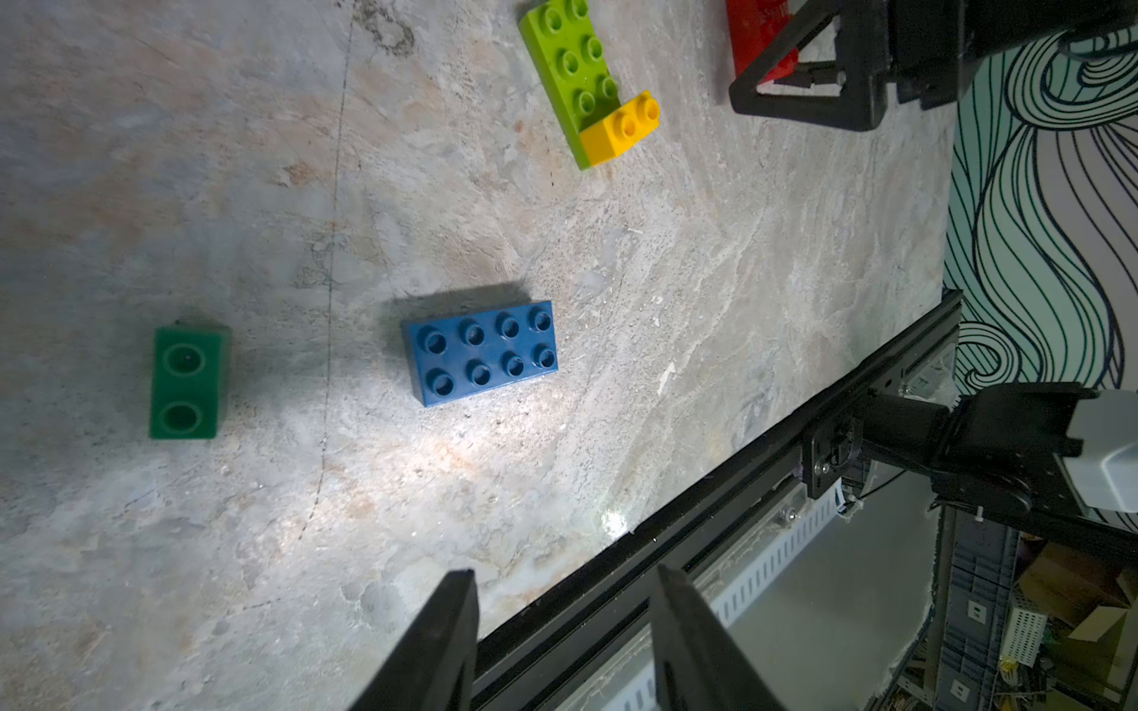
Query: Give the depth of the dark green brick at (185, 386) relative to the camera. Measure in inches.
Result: 4.6 in
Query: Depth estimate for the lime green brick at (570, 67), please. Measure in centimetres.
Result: 18.0 cm
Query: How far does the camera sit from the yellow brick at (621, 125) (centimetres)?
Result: 17.6 cm
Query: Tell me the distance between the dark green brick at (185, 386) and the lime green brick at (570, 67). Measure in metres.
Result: 0.186 m
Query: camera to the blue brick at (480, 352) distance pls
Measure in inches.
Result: 6.5 in
